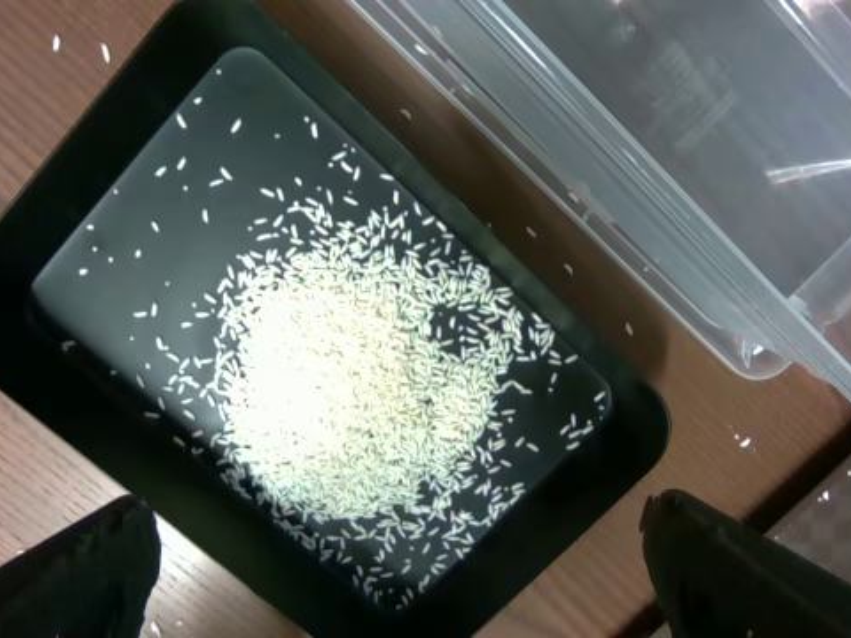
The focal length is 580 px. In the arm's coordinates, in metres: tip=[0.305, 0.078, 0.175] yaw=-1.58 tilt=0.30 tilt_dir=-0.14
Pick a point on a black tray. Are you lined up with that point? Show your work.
Black tray: at (11, 318)
Spot straight below the gripper: (377, 331)
Gap right in the picture ≈ -0.170 m
Gap up in the picture ≈ 0.005 m
Picture right, in the arm's axes = (cos(yaw), sin(yaw)) = (cos(-1.58), sin(-1.58)) = (-0.009, -1.000)
Picture up, in the arm's axes = (-sin(yaw), cos(yaw)) = (1.000, -0.009)
Move = gap right × picture right + gap up × picture up = -0.170 × (-0.009, -1.000) + 0.005 × (1.000, -0.009) = (0.007, 0.170) m
New position = tip + move = (0.305, 0.078) + (0.007, 0.170) = (0.312, 0.248) m
Distance to move = √(0.007² + 0.170²) = 0.170 m
Lined up (within 0.02 m)? 0.170 ≥ 0.02, so no
